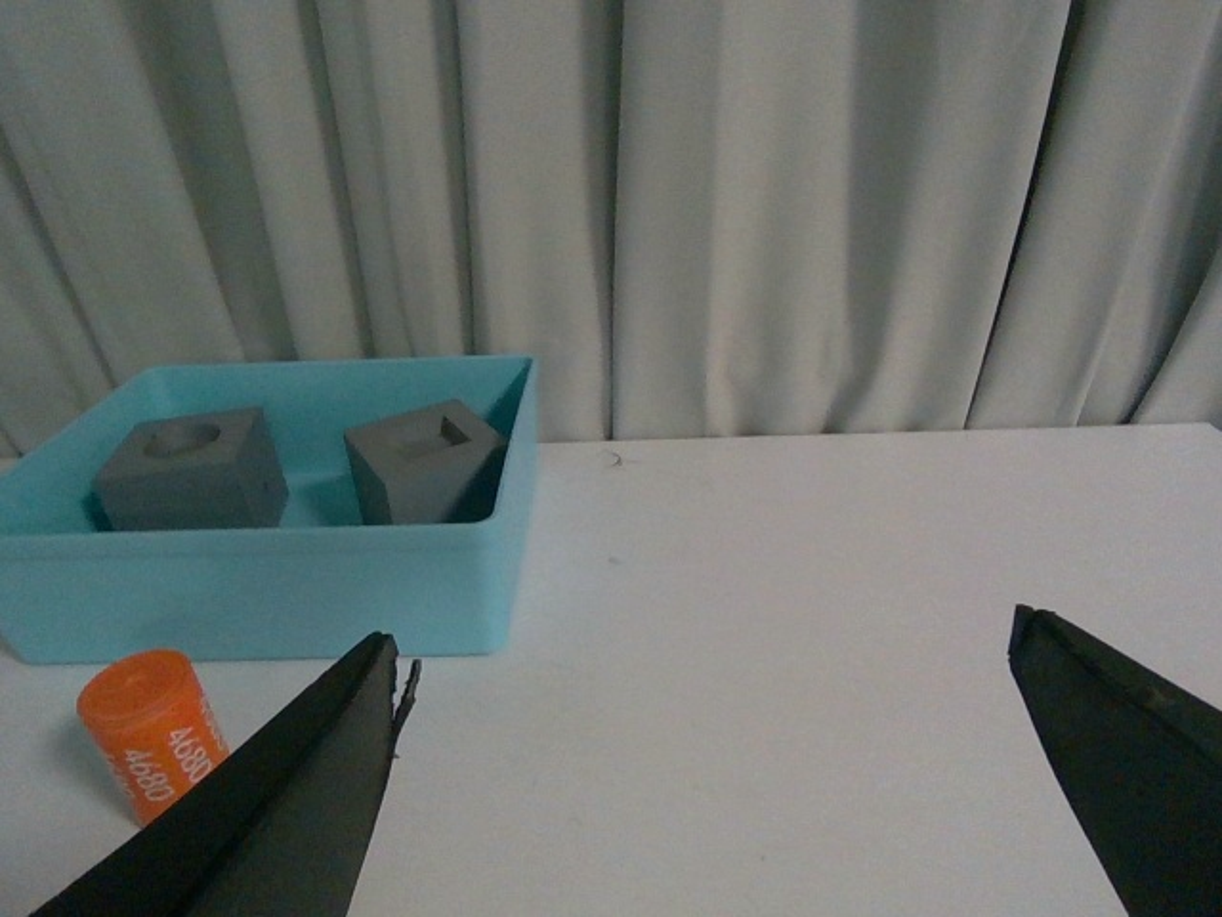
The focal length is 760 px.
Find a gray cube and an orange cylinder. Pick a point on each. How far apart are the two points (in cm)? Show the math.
Gray cube: pixel (201, 469), depth ≈ 50.3 cm
Orange cylinder: pixel (146, 711), depth ≈ 32.8 cm
Offset across the image ≈ 12.7 cm
Depth offset = 50.3 − 32.8 = 17.5 cm
Total distance = √(offset across the image² + depth offset²) = √(12.7² + 17.5²) = 21.6 cm
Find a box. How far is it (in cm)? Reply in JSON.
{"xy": [184, 606], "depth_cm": 43.7}
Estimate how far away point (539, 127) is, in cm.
54.4
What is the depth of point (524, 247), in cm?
59.1
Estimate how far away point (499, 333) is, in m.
0.63
